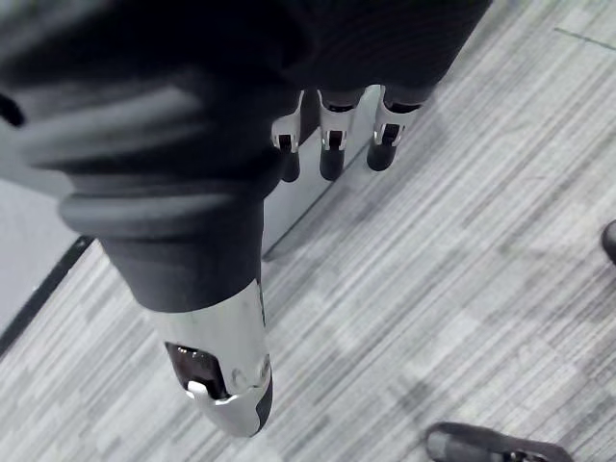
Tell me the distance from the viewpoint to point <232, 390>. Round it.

0.07 m

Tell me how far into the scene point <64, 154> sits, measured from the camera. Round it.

0.05 m

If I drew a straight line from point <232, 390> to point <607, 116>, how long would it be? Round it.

0.72 m

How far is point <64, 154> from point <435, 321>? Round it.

0.55 m

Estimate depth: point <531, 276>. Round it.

0.47 m

